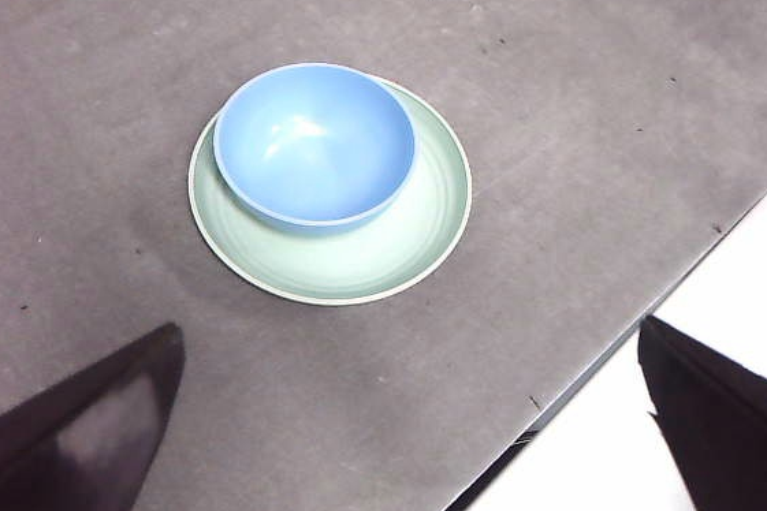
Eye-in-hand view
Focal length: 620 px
Looking at the gripper, is the blue bowl at x=315, y=146 off to its left or its right? -> left
Looking at the gripper, is the green plate at x=378, y=249 off to its left or its right? -> left
From the tips of the fingers, how far forward along the approach axis is the blue bowl at x=315, y=146? -> roughly 359 mm
